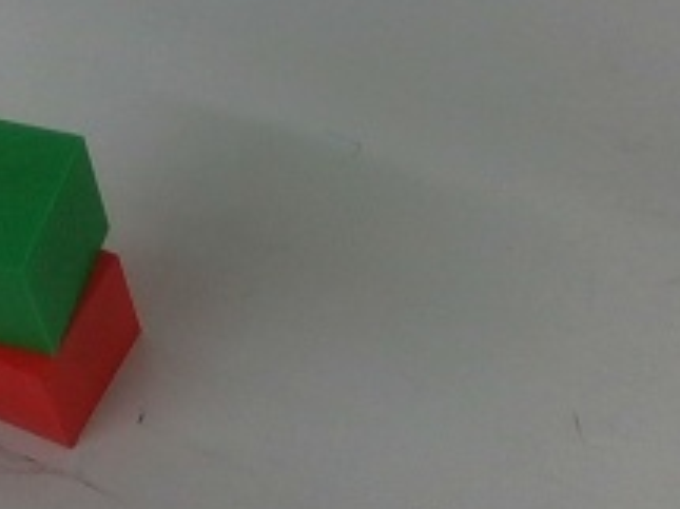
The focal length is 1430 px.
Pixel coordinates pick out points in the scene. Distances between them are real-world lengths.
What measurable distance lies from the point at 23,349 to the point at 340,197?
0.471ft

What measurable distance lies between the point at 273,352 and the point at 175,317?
0.125ft

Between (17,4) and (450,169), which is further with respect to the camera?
(17,4)

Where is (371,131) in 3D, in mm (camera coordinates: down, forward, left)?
(-48, 549, -12)

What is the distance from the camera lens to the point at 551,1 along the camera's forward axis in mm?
583

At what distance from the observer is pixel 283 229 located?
0.525 metres

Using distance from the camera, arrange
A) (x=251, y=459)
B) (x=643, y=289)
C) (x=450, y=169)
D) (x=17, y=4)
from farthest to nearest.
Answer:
(x=17, y=4) > (x=450, y=169) > (x=643, y=289) > (x=251, y=459)

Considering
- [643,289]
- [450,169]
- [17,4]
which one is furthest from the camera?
[17,4]

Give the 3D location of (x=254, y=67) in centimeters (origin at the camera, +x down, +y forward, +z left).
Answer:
(-7.5, 56.9, 3.4)

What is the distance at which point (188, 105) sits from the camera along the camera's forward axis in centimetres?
56.0

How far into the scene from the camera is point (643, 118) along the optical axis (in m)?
0.547

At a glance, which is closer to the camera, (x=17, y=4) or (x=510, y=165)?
(x=510, y=165)

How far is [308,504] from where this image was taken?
0.464 meters

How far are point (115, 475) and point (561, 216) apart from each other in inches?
7.27

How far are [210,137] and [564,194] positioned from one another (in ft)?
0.446

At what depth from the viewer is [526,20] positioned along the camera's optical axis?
578 mm

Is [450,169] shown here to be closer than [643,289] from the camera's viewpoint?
No

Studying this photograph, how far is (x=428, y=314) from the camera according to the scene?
1.648 feet

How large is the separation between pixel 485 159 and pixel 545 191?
0.085 feet

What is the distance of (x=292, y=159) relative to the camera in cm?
54.3

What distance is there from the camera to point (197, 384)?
19.28 inches

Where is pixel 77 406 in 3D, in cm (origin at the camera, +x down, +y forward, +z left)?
(5.0, 47.1, 8.7)

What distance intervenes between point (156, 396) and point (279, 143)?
0.116 meters
